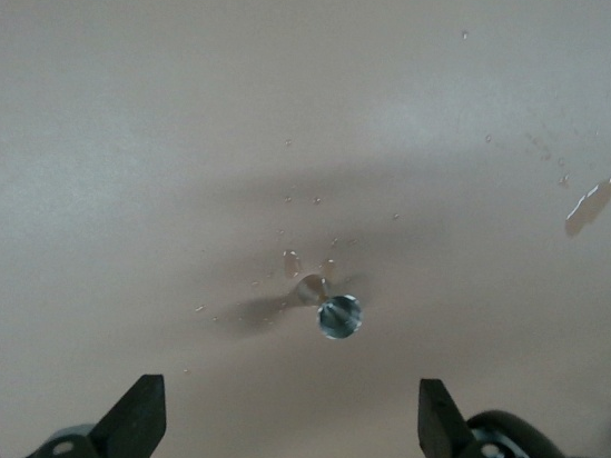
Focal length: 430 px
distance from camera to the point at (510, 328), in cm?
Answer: 64.4 cm.
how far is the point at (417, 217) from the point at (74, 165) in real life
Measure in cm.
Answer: 42.4 cm.
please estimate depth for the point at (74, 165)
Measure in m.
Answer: 0.481 m.
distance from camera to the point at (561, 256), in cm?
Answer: 65.2 cm.
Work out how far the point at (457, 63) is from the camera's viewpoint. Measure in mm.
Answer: 575 mm.
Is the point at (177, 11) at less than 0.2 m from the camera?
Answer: No.
